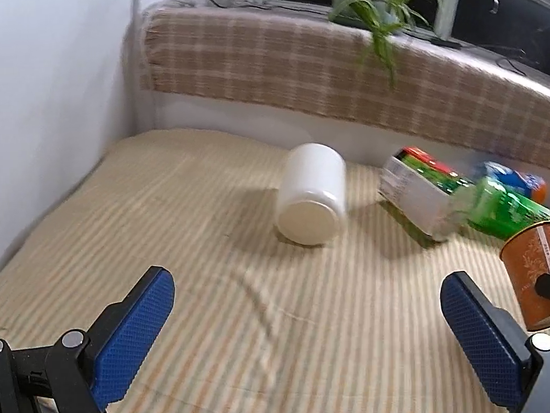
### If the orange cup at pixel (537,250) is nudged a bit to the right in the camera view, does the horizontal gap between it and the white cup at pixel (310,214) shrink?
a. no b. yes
a

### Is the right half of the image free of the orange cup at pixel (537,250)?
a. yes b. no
b

